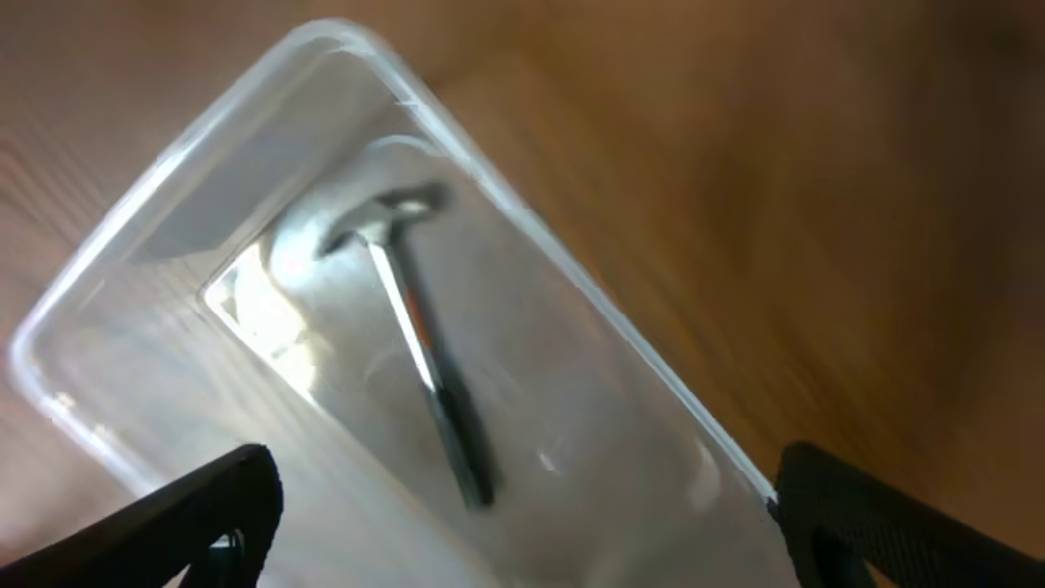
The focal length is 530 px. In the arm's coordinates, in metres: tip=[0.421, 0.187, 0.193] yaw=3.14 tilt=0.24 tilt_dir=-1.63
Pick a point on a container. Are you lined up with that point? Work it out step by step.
Container: pixel (98, 294)
Where the gripper would land: (514, 285)
Gap right in the picture ~ -0.239 m
Gap up in the picture ~ -0.007 m
Picture right, in the arm's axes = (cos(yaw), sin(yaw)) = (cos(3.14), sin(3.14)) = (-1.000, 0.002)
Picture up, in the arm's axes = (-sin(yaw), cos(yaw)) = (-0.002, -1.000)
Move = gap right * picture right + gap up * picture up = -0.239 * (-1.000, 0.002) + (-0.007) * (-0.002, -1.000) = (0.239, 0.007) m
New position = tip + move = (0.421, 0.187) + (0.239, 0.007) = (0.660, 0.194) m
Distance to move = sqrt(0.239**2 + 0.007**2) = 0.239 m
Lined up (within 0.02 m)? 0.239 >= 0.02, so no
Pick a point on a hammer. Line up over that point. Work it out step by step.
Hammer: pixel (415, 353)
Where the gripper would land: (514, 285)
Gap right in the picture ~ -0.057 m
Gap up in the picture ~ -0.040 m
Picture right, in the arm's axes = (cos(yaw), sin(yaw)) = (cos(3.14), sin(3.14)) = (-1.000, 0.002)
Picture up, in the arm's axes = (-sin(yaw), cos(yaw)) = (-0.002, -1.000)
Move = gap right * picture right + gap up * picture up = -0.057 * (-1.000, 0.002) + (-0.040) * (-0.002, -1.000) = (0.057, 0.040) m
New position = tip + move = (0.421, 0.187) + (0.057, 0.040) = (0.478, 0.227) m
Distance to move = sqrt(0.057**2 + 0.040**2) = 0.070 m
Lined up to begin with (within 0.02 m)? 0.070 >= 0.02, so no
